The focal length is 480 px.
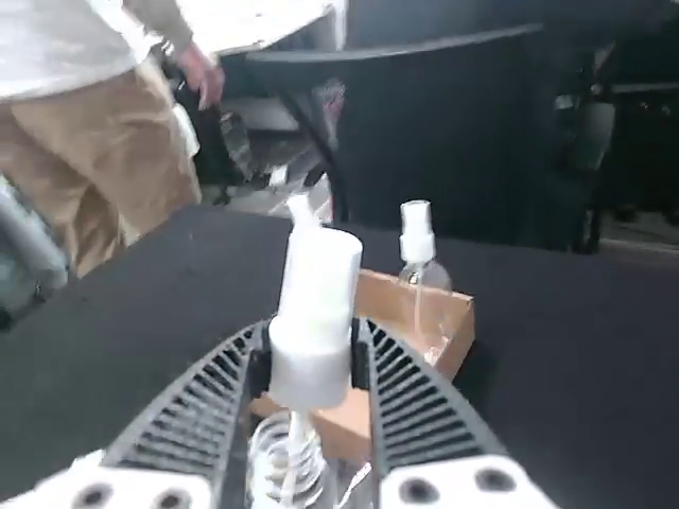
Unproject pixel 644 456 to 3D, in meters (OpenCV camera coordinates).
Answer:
(0.200, 0.133, 0.307)

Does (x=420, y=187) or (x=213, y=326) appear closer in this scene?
(x=213, y=326)

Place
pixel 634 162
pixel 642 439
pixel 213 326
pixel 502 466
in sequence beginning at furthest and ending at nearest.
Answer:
1. pixel 634 162
2. pixel 213 326
3. pixel 642 439
4. pixel 502 466

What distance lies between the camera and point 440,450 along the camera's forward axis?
86 millimetres

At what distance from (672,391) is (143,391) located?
17.13 inches

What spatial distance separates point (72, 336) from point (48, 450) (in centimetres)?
15.5

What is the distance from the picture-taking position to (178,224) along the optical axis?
70.1 cm

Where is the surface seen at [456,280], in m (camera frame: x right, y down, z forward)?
(0.123, 0.031, 0.474)

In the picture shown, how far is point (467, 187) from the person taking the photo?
28.48 inches

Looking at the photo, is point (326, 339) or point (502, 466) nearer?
point (502, 466)

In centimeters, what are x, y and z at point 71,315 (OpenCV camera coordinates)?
(-31.7, 8.0, 58.8)

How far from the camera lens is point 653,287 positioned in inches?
16.05

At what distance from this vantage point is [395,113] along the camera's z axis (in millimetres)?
676

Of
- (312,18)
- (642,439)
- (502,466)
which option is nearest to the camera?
(502,466)

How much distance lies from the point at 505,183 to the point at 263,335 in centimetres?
65.5

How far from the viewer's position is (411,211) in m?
0.330

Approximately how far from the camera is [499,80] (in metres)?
0.607

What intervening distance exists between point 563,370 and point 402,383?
31.9 cm

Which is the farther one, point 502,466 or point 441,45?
point 441,45

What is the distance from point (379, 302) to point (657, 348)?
0.217 m

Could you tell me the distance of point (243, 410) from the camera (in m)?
0.101

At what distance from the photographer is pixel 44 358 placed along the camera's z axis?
0.537 m

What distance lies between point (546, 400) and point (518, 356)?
0.140 ft
